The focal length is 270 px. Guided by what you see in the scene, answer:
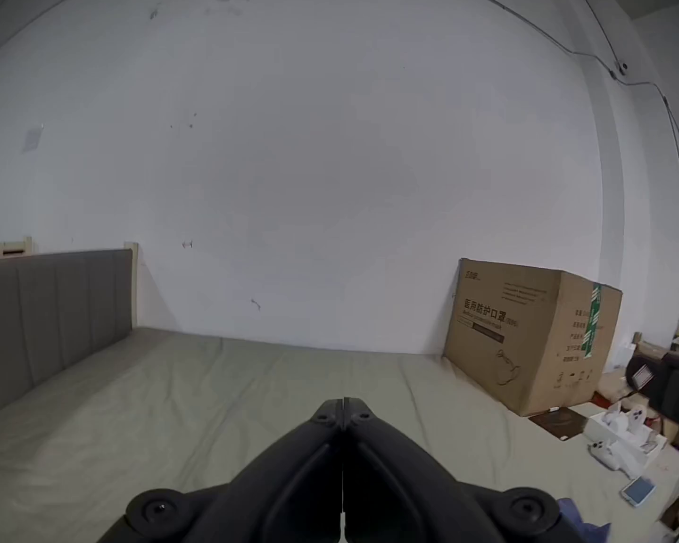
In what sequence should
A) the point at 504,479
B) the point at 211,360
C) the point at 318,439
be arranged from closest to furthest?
the point at 318,439 → the point at 504,479 → the point at 211,360

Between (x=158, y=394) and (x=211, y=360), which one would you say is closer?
(x=158, y=394)

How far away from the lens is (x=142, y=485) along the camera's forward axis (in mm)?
265

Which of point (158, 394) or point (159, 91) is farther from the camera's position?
point (159, 91)

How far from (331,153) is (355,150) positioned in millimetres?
108

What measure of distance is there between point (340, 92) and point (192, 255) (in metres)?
0.990

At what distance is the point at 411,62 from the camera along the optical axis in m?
1.108

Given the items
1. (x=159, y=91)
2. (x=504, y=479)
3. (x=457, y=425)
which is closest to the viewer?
(x=504, y=479)

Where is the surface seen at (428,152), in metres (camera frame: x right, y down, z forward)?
(0.418, -0.568, 1.158)

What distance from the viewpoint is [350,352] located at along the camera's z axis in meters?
1.117

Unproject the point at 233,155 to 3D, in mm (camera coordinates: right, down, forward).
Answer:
(-454, -508, 1039)

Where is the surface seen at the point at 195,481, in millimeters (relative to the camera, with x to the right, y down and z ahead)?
(-250, 355, 319)

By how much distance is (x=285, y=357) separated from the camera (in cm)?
97.2

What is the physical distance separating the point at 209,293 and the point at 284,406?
0.655 meters

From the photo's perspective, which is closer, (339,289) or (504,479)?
(504,479)

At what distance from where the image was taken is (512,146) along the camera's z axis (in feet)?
3.964

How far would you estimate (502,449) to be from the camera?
1.626ft

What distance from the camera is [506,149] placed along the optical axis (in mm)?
1204

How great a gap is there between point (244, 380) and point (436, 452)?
1.894 feet

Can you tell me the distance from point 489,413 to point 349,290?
0.734 metres

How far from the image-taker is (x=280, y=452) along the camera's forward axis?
6.7cm

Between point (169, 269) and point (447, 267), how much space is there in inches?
50.36

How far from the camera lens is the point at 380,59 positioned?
1088 millimetres
